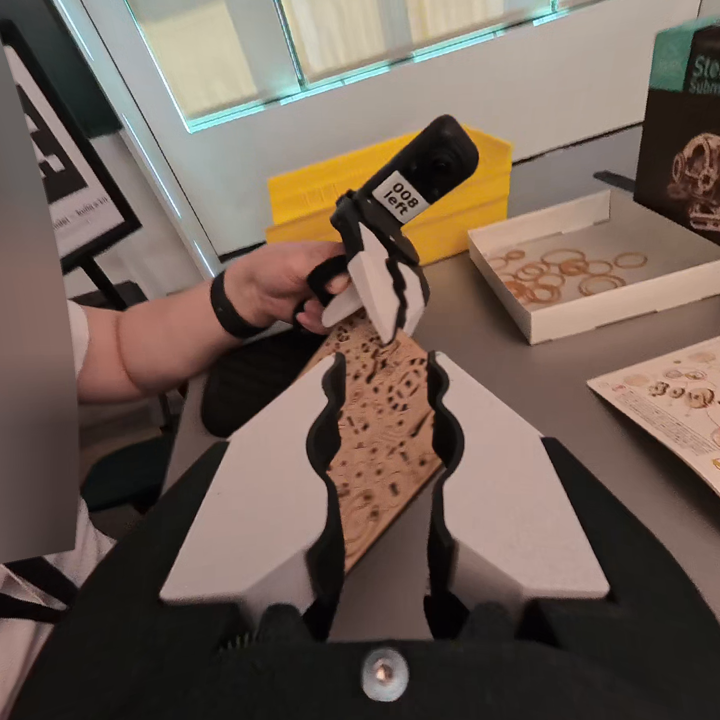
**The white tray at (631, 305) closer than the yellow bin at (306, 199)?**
Yes

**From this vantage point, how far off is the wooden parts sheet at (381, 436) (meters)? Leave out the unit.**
0.20

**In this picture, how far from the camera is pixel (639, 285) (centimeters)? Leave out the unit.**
32

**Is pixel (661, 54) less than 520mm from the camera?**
Yes

